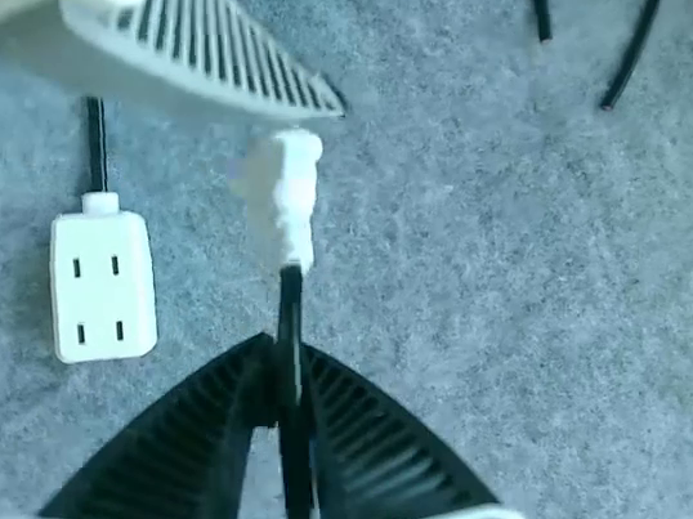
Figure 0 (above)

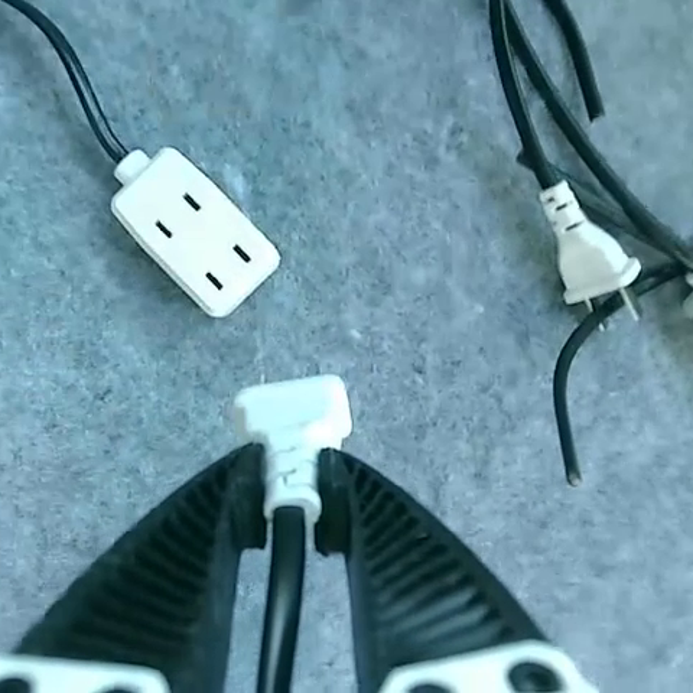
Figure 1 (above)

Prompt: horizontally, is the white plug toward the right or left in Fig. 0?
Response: Left

